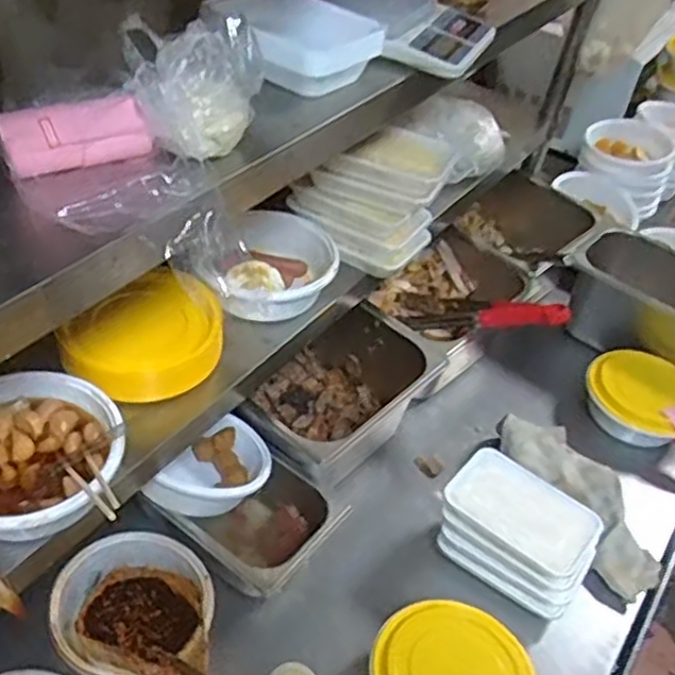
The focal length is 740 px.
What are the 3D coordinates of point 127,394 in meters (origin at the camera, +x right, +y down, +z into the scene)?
(-0.222, 0.060, 0.769)

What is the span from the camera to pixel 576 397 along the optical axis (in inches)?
47.74

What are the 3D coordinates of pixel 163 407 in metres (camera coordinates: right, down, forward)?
(-0.189, 0.076, 0.792)

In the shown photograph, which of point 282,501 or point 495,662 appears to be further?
point 282,501

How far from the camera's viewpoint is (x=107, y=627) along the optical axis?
0.764m

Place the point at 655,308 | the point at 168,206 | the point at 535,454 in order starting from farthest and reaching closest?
the point at 655,308 → the point at 535,454 → the point at 168,206

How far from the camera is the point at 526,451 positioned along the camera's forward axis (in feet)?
3.444

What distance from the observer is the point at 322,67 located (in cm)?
71.7

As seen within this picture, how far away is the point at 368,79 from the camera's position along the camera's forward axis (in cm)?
77.8

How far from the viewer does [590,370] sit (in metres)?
1.173

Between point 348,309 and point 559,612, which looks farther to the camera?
point 348,309

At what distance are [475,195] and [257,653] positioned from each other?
36.00 inches

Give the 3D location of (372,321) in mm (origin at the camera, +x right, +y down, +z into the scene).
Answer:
(49, -21, 1058)

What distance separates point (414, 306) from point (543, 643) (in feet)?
1.749

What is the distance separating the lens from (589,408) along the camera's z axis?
1199 millimetres

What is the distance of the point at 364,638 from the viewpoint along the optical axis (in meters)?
0.872

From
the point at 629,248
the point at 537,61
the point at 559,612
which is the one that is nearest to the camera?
the point at 559,612

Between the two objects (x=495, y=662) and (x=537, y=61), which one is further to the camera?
(x=537, y=61)

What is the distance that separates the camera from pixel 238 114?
0.612 m

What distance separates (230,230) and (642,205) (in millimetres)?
991

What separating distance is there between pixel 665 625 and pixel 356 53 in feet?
5.740

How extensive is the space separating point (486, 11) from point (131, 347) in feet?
1.900

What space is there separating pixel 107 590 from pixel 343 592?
11.13 inches
